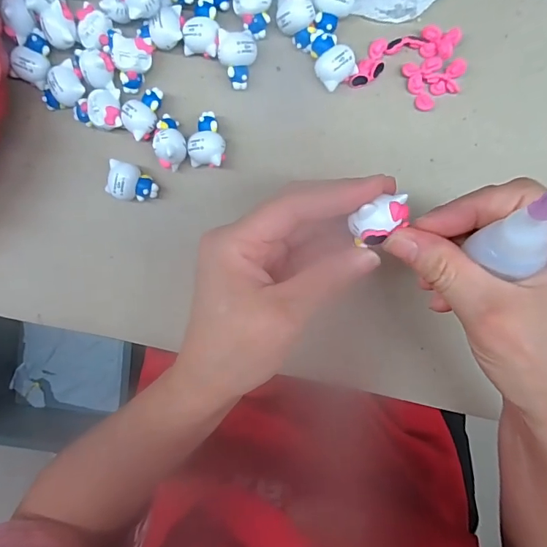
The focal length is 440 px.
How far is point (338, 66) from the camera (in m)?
0.28
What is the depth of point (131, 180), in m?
0.29
